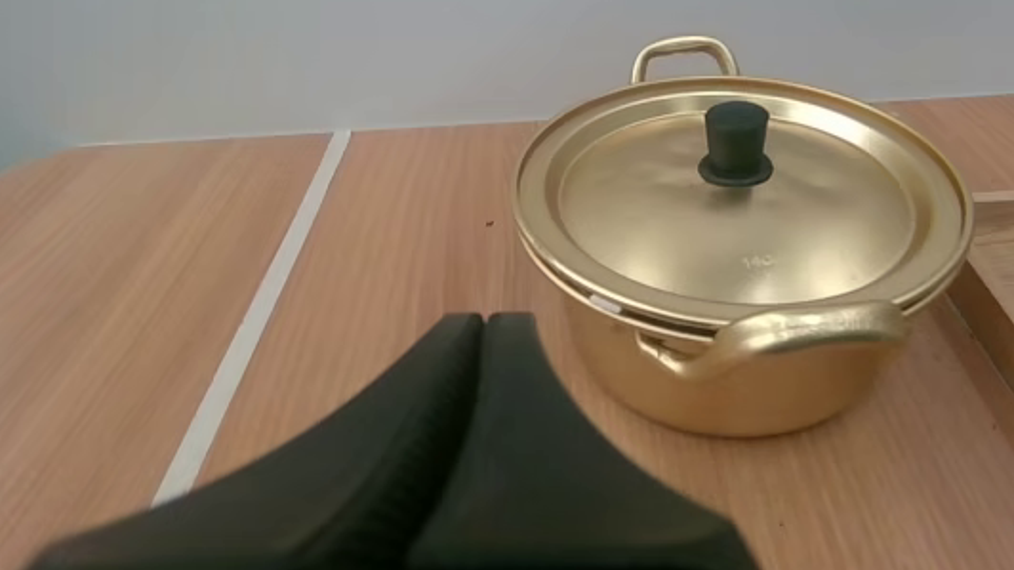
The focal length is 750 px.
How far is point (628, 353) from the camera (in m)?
0.25
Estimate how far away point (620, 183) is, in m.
0.29
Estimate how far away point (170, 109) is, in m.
0.49
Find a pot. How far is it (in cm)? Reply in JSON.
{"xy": [774, 391], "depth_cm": 24.6}
